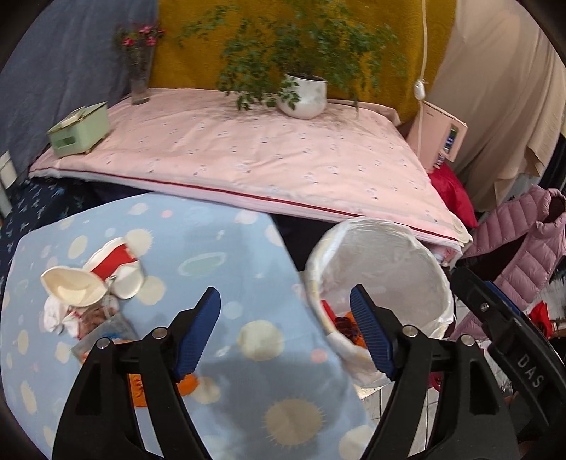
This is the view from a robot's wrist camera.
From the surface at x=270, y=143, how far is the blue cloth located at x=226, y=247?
roughly 11.3 inches
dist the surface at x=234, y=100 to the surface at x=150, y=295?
roughly 29.0 inches
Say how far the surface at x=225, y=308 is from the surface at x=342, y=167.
roughly 14.2 inches
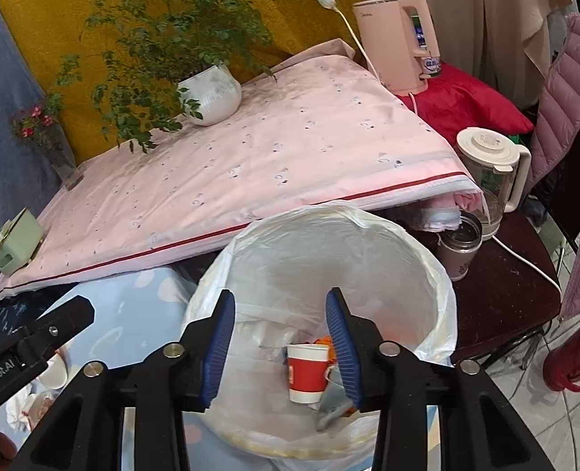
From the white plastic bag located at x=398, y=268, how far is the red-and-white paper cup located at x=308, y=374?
roughly 7.6 inches
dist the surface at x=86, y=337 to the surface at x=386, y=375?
roughly 16.5 inches
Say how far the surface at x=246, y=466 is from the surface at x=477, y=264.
roughly 21.3 inches
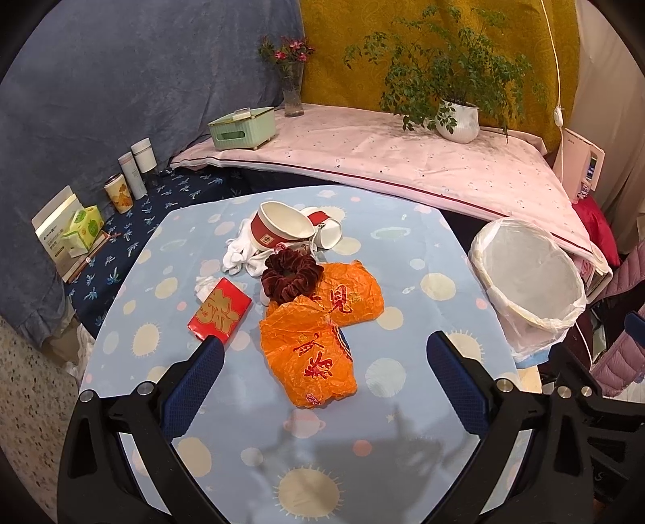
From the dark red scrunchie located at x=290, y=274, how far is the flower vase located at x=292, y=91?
roughly 41.4 inches
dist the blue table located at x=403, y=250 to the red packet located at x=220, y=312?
roughly 11.5 inches
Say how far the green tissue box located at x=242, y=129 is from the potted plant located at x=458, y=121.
roughly 26.3 inches
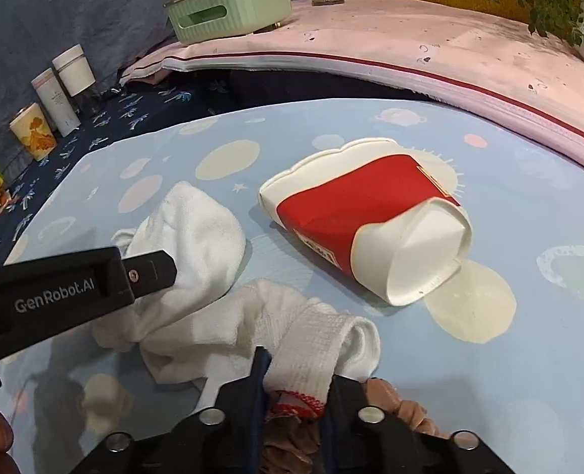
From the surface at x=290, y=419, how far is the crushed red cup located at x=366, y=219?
roughly 3.2 inches
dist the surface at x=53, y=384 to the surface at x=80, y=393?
roughly 1.2 inches
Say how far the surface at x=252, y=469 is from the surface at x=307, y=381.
roughly 1.4 inches
